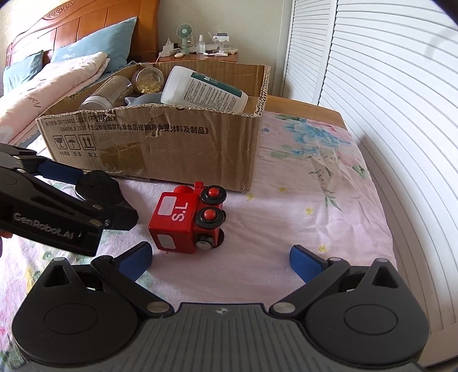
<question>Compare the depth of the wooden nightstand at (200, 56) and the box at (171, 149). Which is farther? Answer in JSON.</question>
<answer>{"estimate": "wooden nightstand"}</answer>
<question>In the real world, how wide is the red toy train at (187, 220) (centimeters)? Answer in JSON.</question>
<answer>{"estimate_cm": 5.1}</answer>
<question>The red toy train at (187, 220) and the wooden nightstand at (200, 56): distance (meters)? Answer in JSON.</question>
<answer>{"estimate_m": 1.215}</answer>
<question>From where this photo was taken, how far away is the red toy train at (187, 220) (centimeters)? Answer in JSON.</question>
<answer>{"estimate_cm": 13.9}</answer>
